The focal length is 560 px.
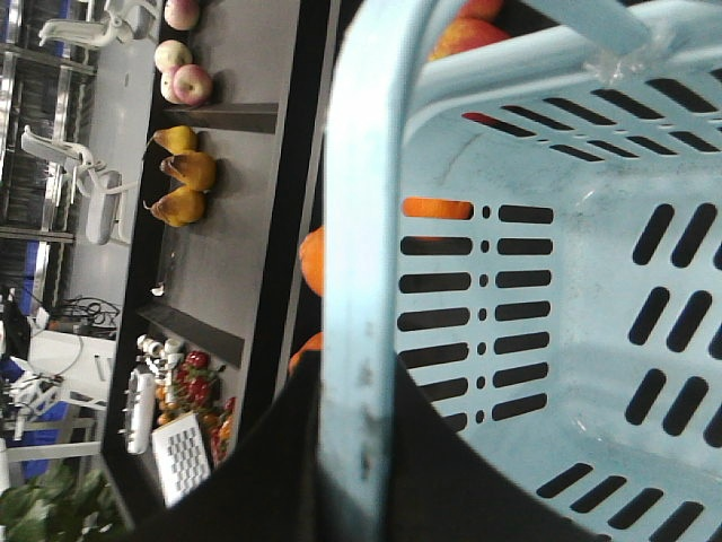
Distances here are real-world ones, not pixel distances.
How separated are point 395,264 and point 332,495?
0.035 metres

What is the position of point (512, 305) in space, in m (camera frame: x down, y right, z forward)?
(0.031, 0.087, 0.298)

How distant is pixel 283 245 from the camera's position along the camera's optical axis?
2.496ft

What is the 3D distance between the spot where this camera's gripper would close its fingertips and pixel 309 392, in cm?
2.4

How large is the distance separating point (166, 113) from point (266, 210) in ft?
2.189

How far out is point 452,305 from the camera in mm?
277

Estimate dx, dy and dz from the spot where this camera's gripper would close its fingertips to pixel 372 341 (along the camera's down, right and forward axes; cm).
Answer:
(-1.6, 0.3, -3.6)

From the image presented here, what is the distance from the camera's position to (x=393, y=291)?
85mm

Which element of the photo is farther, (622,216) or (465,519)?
(622,216)

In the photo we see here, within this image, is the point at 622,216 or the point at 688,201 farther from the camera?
the point at 622,216

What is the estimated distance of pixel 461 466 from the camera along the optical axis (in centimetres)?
7.6

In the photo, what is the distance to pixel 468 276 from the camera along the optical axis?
0.922ft

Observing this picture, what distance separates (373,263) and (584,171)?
24.9cm

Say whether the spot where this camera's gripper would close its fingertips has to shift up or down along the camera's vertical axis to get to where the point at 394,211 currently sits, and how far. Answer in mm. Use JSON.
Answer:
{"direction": "up", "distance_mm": 35}

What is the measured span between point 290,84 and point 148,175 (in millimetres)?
671

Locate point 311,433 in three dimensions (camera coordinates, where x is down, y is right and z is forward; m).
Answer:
(0.031, -0.006, 0.093)

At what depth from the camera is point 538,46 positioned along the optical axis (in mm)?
172

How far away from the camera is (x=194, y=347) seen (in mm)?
1002

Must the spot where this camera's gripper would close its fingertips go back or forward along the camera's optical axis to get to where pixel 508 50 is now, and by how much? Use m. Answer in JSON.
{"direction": "forward", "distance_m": 0.061}

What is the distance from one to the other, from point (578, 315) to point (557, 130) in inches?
4.78

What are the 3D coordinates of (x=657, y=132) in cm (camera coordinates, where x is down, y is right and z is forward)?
(-4.6, 12.4, 22.7)

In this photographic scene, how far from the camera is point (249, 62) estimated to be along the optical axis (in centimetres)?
103.3

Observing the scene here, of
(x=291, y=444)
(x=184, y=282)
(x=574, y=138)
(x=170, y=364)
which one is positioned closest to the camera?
(x=291, y=444)

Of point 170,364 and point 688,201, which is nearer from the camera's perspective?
point 688,201

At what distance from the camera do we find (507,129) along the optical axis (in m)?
0.248

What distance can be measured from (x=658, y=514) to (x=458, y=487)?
0.232 metres

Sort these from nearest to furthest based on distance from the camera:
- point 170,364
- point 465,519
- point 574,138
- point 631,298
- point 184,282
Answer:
point 465,519
point 574,138
point 631,298
point 170,364
point 184,282
